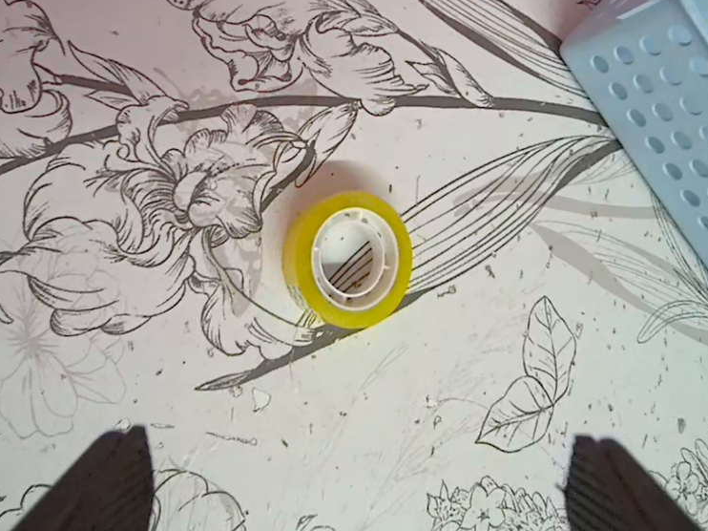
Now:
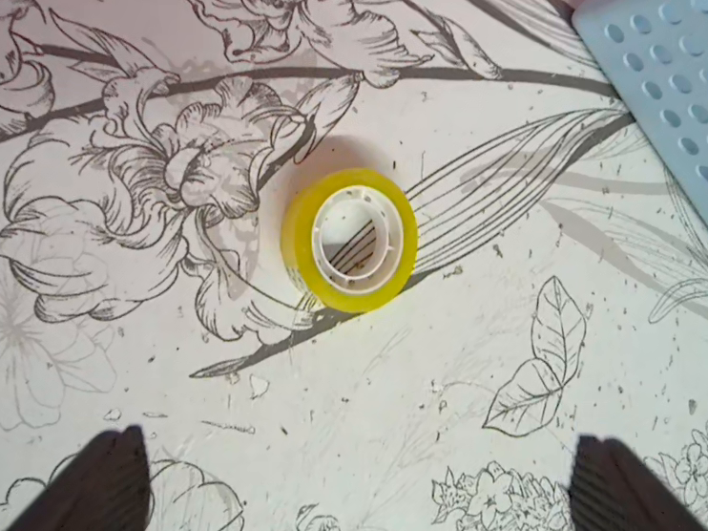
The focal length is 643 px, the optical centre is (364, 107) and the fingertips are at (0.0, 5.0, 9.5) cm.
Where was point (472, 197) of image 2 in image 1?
[465, 219]
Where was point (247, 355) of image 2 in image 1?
[250, 369]
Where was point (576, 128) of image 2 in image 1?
[565, 154]
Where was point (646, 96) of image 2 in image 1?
[631, 124]
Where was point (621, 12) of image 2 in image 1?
[605, 44]
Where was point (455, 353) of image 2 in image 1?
[449, 370]
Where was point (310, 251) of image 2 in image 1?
[310, 270]
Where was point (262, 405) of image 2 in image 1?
[264, 418]
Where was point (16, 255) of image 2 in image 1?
[34, 271]
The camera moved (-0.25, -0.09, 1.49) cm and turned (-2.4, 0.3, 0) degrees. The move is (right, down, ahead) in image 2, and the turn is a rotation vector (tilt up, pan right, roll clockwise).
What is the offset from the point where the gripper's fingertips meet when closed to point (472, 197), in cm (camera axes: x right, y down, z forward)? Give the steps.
Match in image 1: (465, 219)
Lens distortion: small
With the camera's turn undone = (465, 219) rotated by (2.4, -0.3, 0) degrees = (461, 191)
Disparity in x = 461 - 472 = -11 px
Pixels from centre = 461 - 364 = 97 px
Depth = (focal length * move right - pixels from centre * move ahead) / disparity = (643 * (-0.25) - 97 * 1.49) / (-11) = (-160.75 - 144.53) / (-11) = -305.28 / (-11) = 27.8 cm
Right of the camera: about 4.7 cm
Down from the camera: about 3.6 cm
From the fingertips = (right, down, depth) - fingertips = (4.7, 3.6, 27.8) - (0.0, 5.0, 9.5) = (4.7, -1.4, 18.3) cm
Would closing now pinch that exact spot? no
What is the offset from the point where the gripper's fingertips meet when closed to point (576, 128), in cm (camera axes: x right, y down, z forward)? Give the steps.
Match in image 1: (565, 154)
Lens distortion: small
With the camera's turn undone = (565, 154) rotated by (2.4, -0.3, 0) degrees = (561, 127)
Disparity in x = 561 - 576 = -15 px
Pixels from centre = 561 - 364 = 197 px
Depth = (focal length * move right - pixels from centre * move ahead) / disparity = (643 * (-0.25) - 197 * 1.49) / (-15) = (-160.75 - 293.53) / (-15) = -454.28 / (-15) = 30.3 cm
Right of the camera = (x - centre x) * depth / focal length = (576 - 364) * 30.3 / 643 = 10.0 cm
Down from the camera = (y - centre y) * depth / focal length = (128 - 107) * 30.3 / 643 = 1.0 cm
From the fingertips = (right, down, depth) - fingertips = (10.0, 1.0, 30.3) - (0.0, 5.0, 9.5) = (10.0, -4.0, 20.8) cm
Would closing now pinch that exact spot? no
